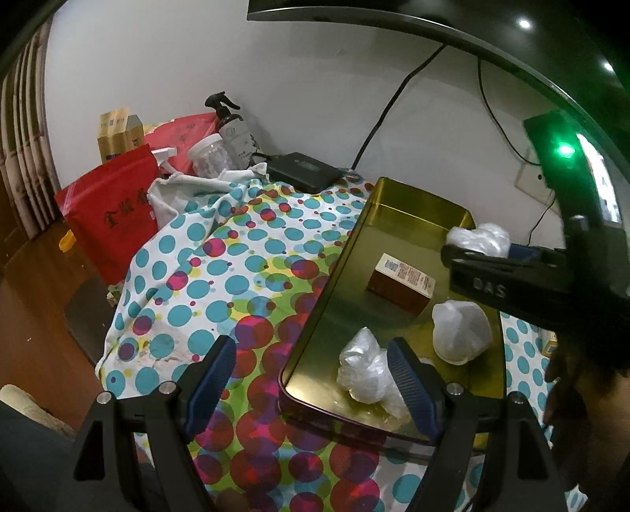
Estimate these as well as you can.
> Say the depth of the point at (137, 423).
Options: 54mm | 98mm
54mm
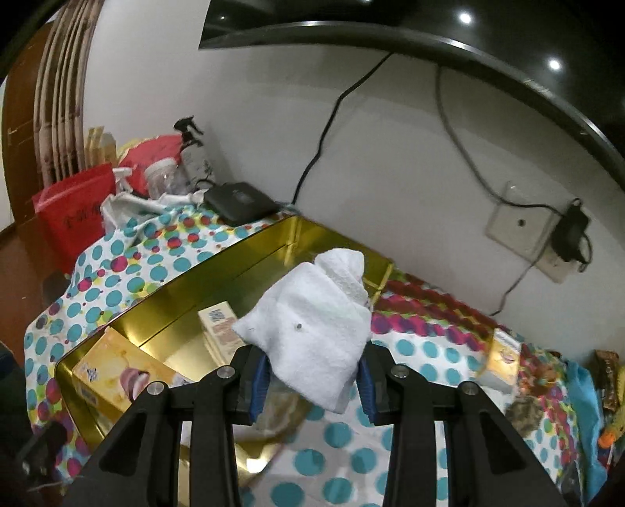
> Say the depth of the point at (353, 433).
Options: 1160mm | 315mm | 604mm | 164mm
164mm
